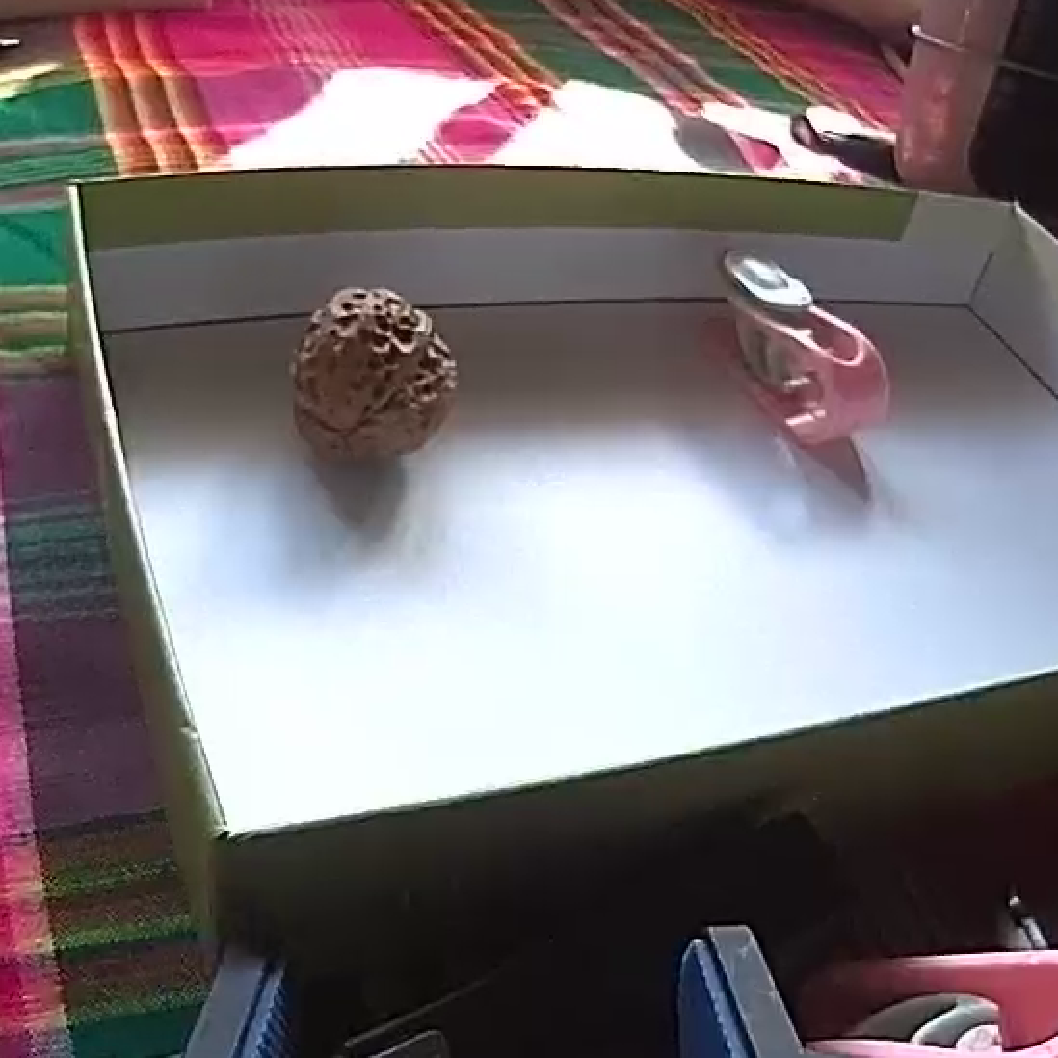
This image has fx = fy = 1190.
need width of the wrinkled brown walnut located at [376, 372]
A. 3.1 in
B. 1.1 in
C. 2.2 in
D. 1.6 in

B.

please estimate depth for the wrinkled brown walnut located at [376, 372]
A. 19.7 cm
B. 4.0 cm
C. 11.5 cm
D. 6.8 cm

A.

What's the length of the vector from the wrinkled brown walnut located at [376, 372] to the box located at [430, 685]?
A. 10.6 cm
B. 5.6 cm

B.

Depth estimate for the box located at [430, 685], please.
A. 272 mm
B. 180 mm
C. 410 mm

B.

